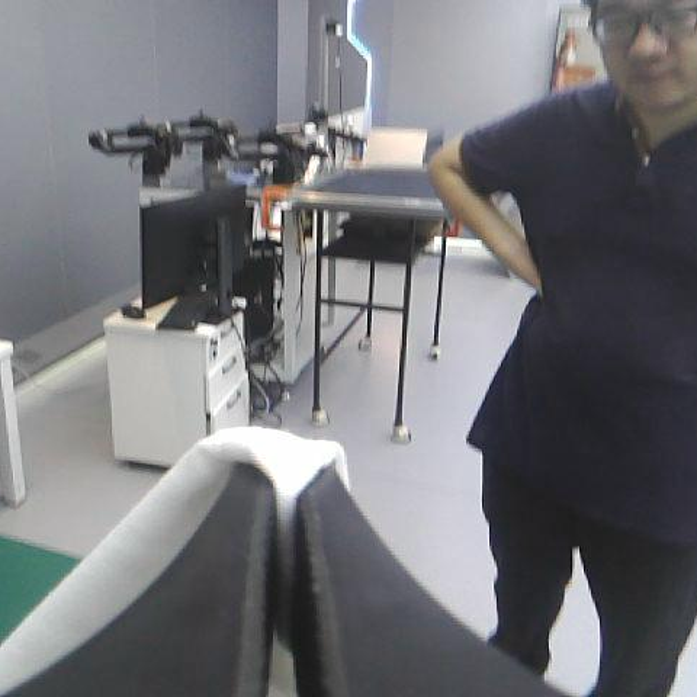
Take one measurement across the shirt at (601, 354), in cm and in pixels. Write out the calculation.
Actual size ≈ 65.8 cm
Edges: (601, 84), (601, 520)
Size in pixels = 520 - 84 = 436 px
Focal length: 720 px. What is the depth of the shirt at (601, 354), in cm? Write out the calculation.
Distance from the camera = focal length × actual size / size in pixels = 720 × 65.8 / 436 = 108.7 cm
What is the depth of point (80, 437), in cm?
292.0
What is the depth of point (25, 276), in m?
3.421
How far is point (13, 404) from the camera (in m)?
2.421
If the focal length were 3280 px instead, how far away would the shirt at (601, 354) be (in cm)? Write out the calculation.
Distance from the camera = focal length × actual size / size in pixels = 3280 × 65.8 / 436 = 495.0 cm
